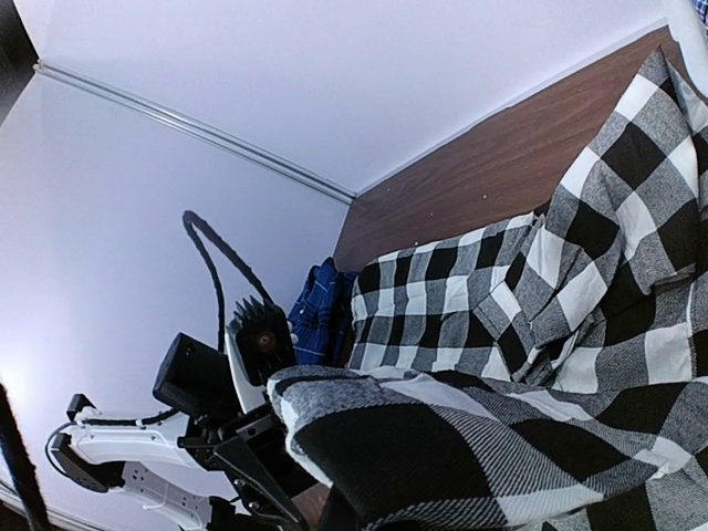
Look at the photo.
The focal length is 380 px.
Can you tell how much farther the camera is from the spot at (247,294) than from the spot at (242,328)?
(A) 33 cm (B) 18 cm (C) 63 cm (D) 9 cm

C

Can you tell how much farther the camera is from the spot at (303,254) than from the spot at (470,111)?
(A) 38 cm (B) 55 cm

A

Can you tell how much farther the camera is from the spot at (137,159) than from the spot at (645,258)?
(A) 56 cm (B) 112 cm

A

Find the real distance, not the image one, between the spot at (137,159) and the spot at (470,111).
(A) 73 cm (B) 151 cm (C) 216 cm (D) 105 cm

A

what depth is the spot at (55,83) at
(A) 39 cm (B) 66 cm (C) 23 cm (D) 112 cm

B

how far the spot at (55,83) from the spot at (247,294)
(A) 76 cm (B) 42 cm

A

